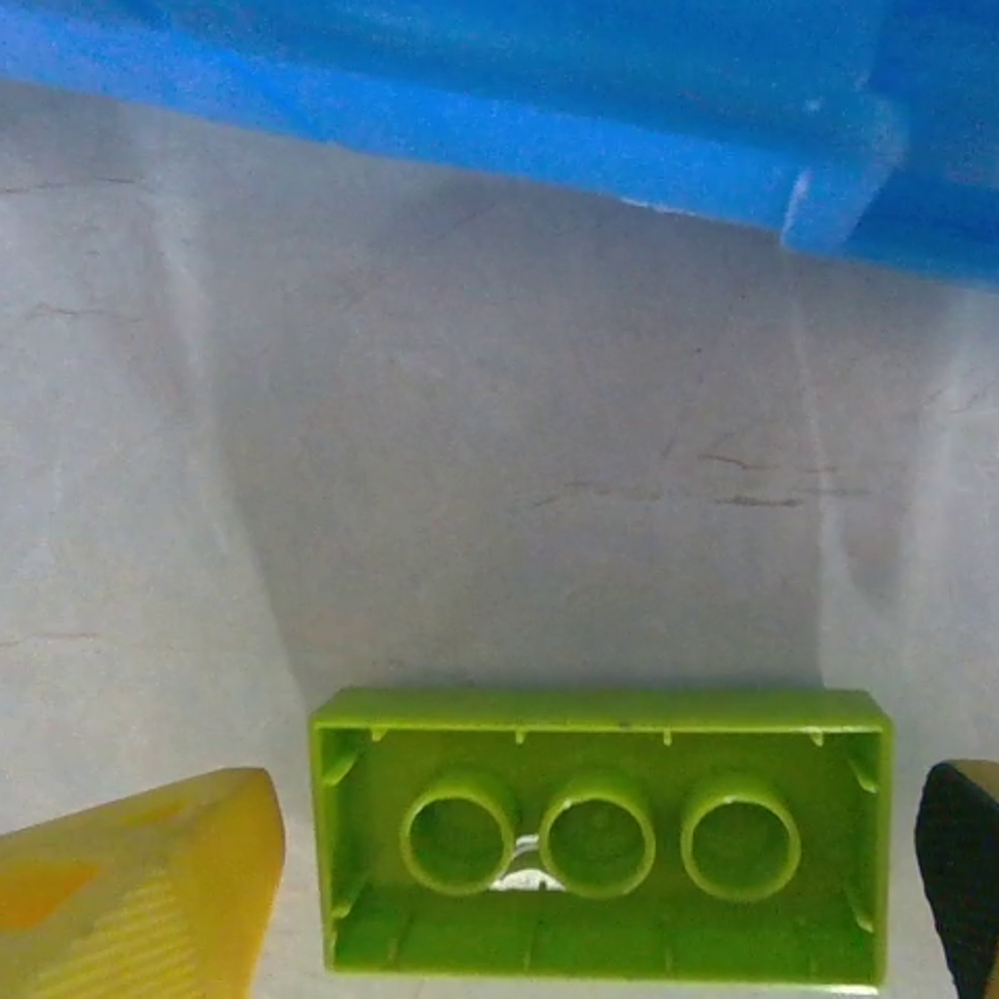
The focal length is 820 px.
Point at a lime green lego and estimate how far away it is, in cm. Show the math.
Position in the image: (602, 860)
Edge pixels: (316, 837), (887, 839)
Size in pixels = √((887 − 316)² + (839 − 837)²) = 571 px
True size ≈ 6.3 cm
Distance = focal length × true size / size in pixels = 820 × 6.3 / 571 = 9.0 cm
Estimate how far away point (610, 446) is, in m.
0.098
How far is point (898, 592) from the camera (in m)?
0.098
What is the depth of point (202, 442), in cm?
10.1
